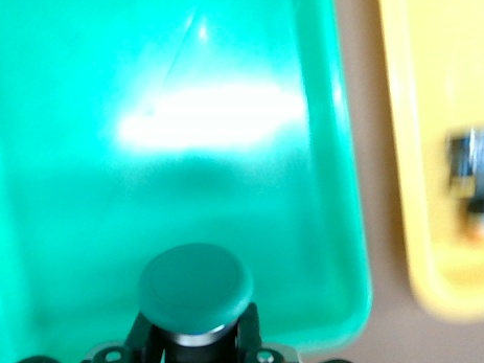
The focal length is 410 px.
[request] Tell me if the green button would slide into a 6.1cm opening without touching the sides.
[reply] yes
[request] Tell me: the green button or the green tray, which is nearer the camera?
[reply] the green button
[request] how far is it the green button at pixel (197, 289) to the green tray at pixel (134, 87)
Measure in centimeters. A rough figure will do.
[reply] 18cm
